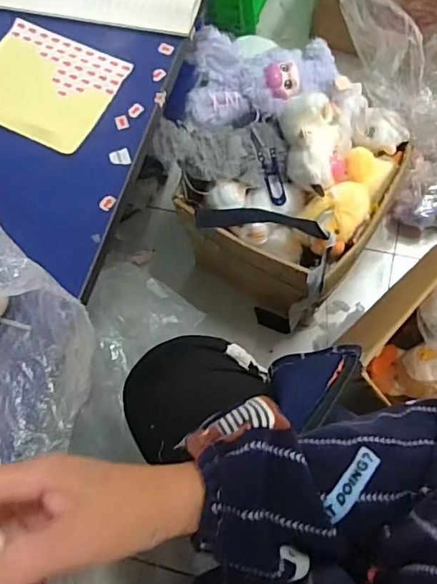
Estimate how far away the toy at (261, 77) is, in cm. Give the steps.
Edges: (195, 76), (338, 76)
Physical size ≈ 20.1 cm
Size in the image = 338 − 195 = 143 px
Focal length ≈ 510 px
Distance from the camera = focal length × physical size ÷ size in the image = 510 × 20.1 ÷ 143 = 71.7 cm
